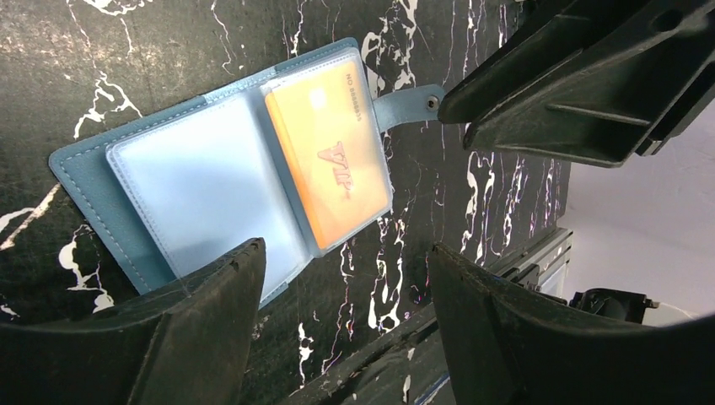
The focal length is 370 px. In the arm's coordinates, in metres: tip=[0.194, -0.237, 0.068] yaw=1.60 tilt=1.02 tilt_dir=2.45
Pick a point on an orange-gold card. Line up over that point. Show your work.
Orange-gold card: pixel (319, 109)
Where the gripper would land: (279, 230)
Error right in the image ≈ 0.020 m
Error up in the image ≈ 0.058 m
Image right, in the arm's axes = (cos(yaw), sin(yaw)) = (cos(1.60), sin(1.60)) = (-0.029, 1.000)
Image up, in the arm's axes = (-sin(yaw), cos(yaw)) = (-1.000, -0.029)
Move = error right × image right + error up × image up = 0.020 × (-0.029, 1.000) + 0.058 × (-1.000, -0.029) = (-0.059, 0.018) m
Goal = tip + move = (0.194, -0.237) + (-0.059, 0.018) = (0.135, -0.219) m
Distance to move = √((-0.059)² + 0.018²) = 0.062 m
Already lined up (within 0.02 m)? 0.062 ≥ 0.02, so no
